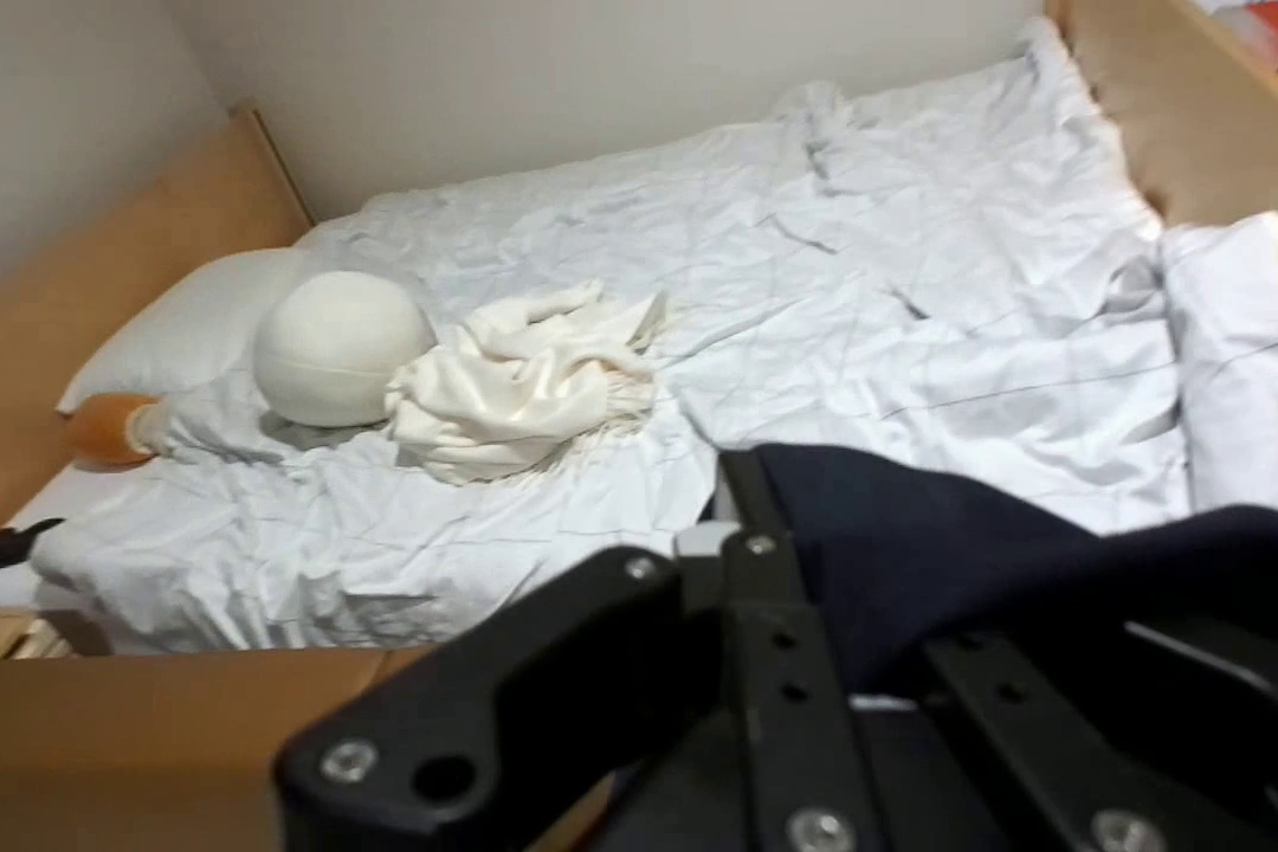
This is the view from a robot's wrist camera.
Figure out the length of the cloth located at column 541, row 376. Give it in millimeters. 523
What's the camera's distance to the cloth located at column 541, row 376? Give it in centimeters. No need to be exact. 139
